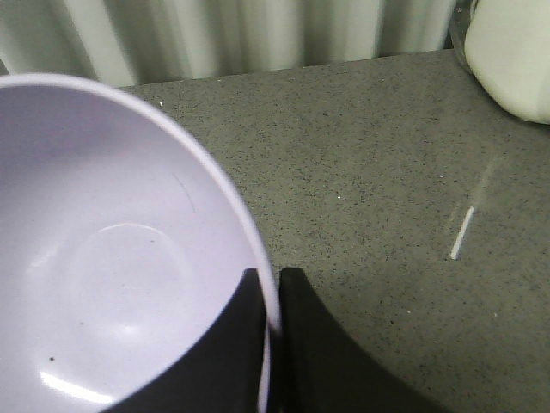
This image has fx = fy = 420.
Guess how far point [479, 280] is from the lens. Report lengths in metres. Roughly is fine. Depth: 0.42 m.
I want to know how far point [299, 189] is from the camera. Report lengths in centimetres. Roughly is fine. The depth is 51 cm.
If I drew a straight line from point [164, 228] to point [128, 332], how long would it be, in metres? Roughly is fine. About 0.04 m.
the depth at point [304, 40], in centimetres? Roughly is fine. Approximately 65 cm.
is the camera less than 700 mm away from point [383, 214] yes
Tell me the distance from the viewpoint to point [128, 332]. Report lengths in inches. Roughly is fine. 7 in from the camera.
